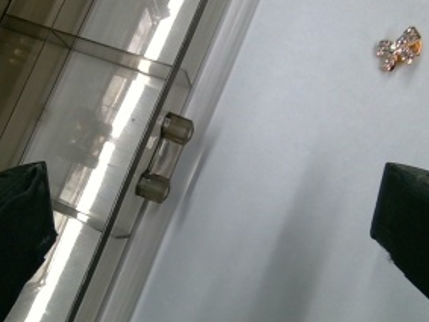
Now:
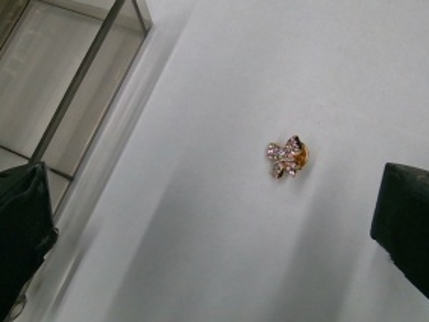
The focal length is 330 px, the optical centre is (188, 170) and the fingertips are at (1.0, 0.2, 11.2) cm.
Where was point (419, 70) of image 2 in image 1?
out of view
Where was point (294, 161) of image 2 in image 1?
[410, 50]
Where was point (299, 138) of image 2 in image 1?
[415, 28]
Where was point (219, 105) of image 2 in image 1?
[324, 12]
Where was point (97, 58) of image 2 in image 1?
out of view
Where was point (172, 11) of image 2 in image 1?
out of view
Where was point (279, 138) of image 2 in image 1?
[387, 36]
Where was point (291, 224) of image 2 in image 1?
[403, 111]
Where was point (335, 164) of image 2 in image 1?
out of view
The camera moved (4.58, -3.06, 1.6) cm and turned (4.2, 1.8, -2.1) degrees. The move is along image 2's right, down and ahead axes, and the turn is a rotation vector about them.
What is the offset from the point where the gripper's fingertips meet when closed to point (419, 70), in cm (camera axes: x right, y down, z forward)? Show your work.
Match in image 1: out of view, so can't triangulate
Estimated depth ≈ 12.8 cm
Right of the camera = (x − centre x) × depth ÷ focal length = (419 − 188) × 12.8 ÷ 330 = 9.0 cm
Down from the camera = (y − centre y) × depth ÷ focal length = (70 − 170) × 12.8 ÷ 330 = -3.9 cm
From the fingertips = (right, down, depth) − fingertips = (9.0, -3.9, 12.8) − (1.0, 0.2, 11.2) = (8.0, -4.1, 1.6) cm
Between the fingers? no
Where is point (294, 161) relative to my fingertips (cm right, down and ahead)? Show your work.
Match in image 1: (410, 50)
Lens distortion: small
With the camera's turn undone = (410, 50) rotated by (-4.2, -1.8, 2.1) degrees = (394, 86)
Shift in x = 394 − 294 = 100 px
Pixels from centre = 394 − 188 = 206 px
Depth = (focal length × move right − pixels from centre × move ahead) ÷ shift = (330 × 4.58 − 206 × 1.6) ÷ 100 = (1511.4 − 329.6) ÷ 100 = 1181.8 ÷ 100 = 11.8 cm
Right of the camera = (x − centre x) × depth ÷ focal length = (294 − 188) × 11.8 ÷ 330 = 3.8 cm
Down from the camera = (y − centre y) × depth ÷ focal length = (161 − 170) × 11.8 ÷ 330 = -0.3 cm
From the fingertips = (right, down, depth) − fingertips = (3.8, -0.3, 11.8) − (1.0, 0.2, 11.2) = (2.8, -0.5, 0.6) cm
Between the fingers? maybe
